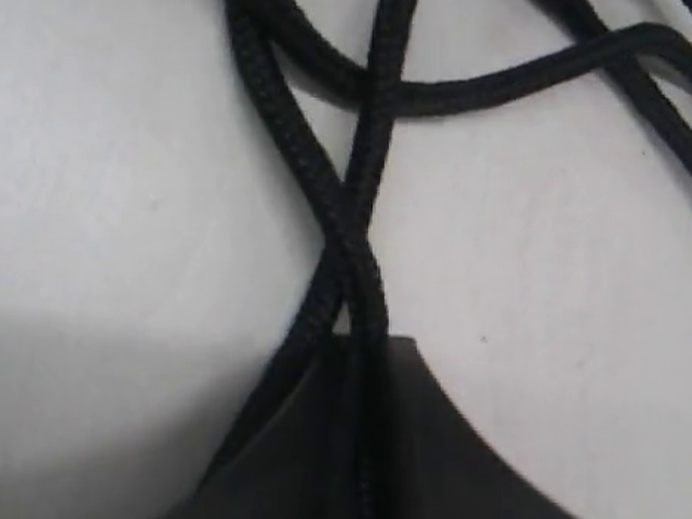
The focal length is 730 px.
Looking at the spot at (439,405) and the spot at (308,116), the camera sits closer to the spot at (439,405).
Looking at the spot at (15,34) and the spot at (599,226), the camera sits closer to the spot at (15,34).
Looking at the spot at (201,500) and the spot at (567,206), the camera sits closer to the spot at (201,500).
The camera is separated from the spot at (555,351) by 172 mm.
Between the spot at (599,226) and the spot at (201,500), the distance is 135 mm.
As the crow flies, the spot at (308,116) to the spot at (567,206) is 71 mm.
